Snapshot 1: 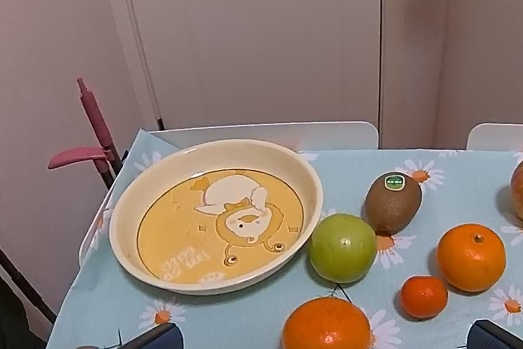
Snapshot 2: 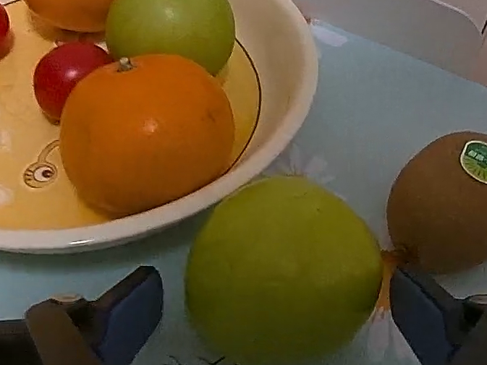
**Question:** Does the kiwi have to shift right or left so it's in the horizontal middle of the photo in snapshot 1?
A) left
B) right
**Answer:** A

